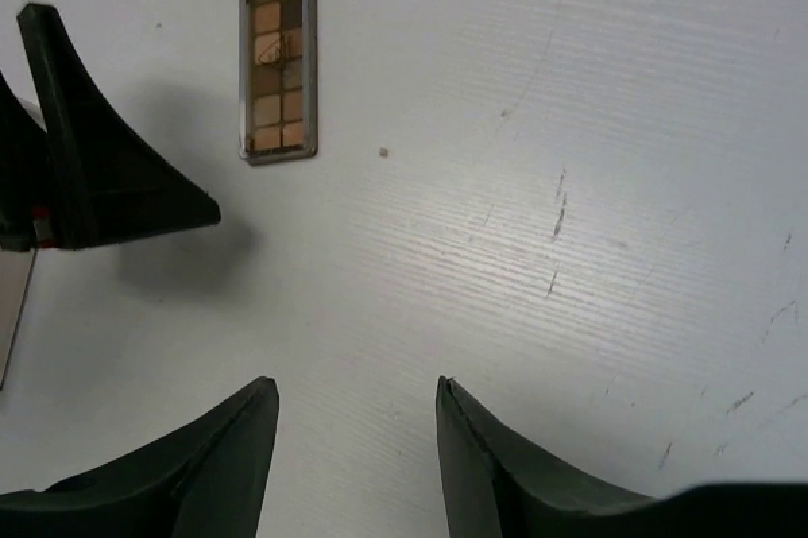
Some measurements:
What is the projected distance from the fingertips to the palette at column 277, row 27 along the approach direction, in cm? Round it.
About 29 cm along the axis.
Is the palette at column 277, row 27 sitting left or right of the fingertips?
Left, that's it.
